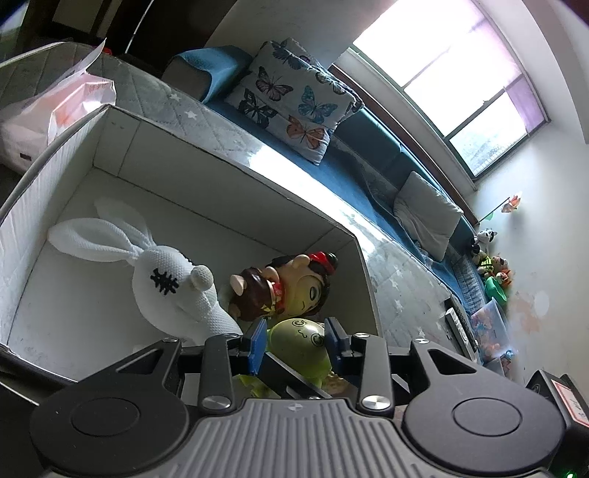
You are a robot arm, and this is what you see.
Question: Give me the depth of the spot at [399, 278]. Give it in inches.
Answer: 19.3in, roughly.

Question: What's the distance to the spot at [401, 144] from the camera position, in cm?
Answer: Maybe 177.5cm.

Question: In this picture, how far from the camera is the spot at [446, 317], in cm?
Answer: Around 55.0cm.

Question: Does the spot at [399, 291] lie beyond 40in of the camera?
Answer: no

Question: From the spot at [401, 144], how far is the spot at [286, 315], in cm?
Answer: Approximately 194.6cm.

